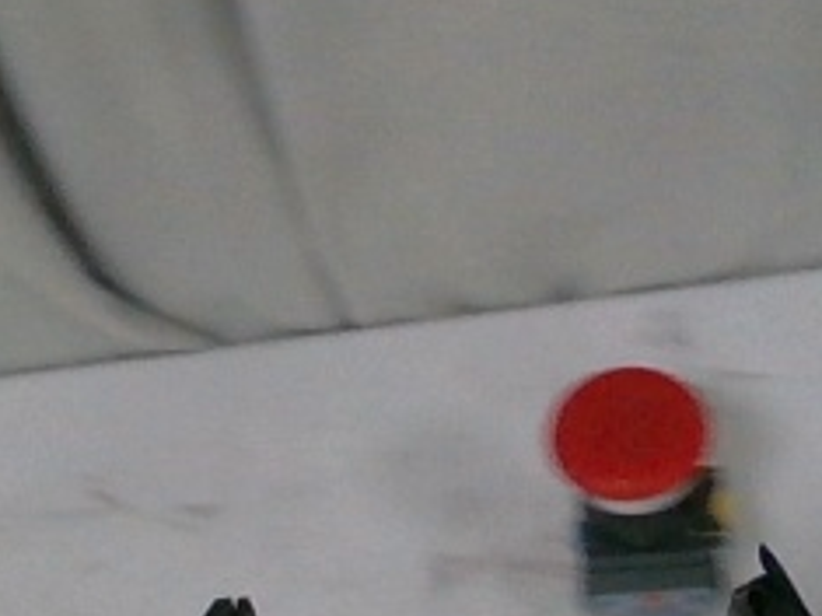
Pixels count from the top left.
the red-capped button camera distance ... 13 inches.
